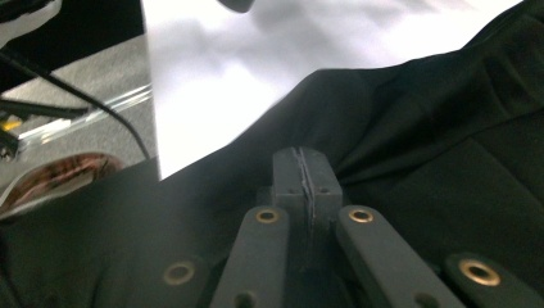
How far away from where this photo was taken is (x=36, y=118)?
1.236 m

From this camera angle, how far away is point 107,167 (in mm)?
308

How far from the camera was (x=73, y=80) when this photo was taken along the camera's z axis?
52.95 inches

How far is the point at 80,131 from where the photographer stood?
1152mm

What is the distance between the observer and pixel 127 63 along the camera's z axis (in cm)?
133.5

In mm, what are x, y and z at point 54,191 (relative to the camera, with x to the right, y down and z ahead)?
(-212, 36, 271)

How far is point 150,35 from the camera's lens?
179 millimetres

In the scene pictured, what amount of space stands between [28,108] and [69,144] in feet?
0.600

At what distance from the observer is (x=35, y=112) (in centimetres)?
106.5

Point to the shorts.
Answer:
(450, 159)

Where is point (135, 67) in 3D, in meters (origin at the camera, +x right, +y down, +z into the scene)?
(-0.640, -0.413, 1.308)

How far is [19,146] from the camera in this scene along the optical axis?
1.164 metres

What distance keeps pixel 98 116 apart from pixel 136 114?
19.2cm
